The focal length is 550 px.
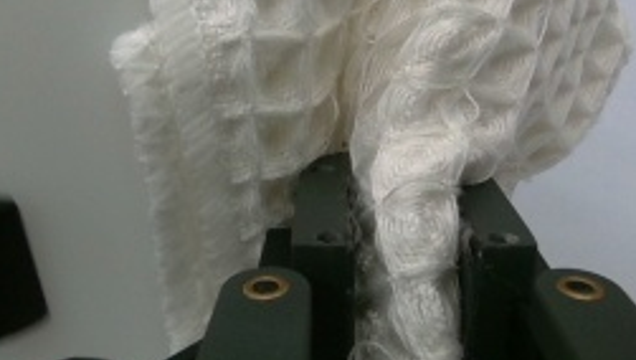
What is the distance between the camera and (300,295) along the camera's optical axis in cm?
6.8

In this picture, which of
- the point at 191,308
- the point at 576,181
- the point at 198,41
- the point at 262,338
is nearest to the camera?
the point at 262,338

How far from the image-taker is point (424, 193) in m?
0.081

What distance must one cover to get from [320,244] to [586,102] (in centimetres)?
8.1

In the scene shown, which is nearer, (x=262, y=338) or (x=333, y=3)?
(x=262, y=338)

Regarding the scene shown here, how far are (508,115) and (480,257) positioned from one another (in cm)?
2.9

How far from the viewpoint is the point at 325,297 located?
7.6cm

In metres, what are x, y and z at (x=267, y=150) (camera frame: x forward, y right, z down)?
(0.091, -0.008, -0.005)

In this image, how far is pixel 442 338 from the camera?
7.6cm

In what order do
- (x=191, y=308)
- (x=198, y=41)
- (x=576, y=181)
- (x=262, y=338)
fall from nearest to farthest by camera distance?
1. (x=262, y=338)
2. (x=198, y=41)
3. (x=191, y=308)
4. (x=576, y=181)

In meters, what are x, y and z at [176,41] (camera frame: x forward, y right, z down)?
(0.083, -0.021, -0.021)

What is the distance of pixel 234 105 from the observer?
0.086m

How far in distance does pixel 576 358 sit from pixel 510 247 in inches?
0.76

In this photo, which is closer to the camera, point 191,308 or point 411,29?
point 411,29

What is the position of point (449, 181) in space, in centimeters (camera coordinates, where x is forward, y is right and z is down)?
(8.3, 2.0, 0.0)

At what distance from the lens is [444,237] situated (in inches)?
3.15

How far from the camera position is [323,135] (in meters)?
0.097

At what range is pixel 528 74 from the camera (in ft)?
0.300

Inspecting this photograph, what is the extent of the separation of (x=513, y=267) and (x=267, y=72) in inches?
1.83

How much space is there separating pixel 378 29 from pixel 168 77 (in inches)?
1.35

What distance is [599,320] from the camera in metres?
0.062

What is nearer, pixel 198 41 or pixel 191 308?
pixel 198 41
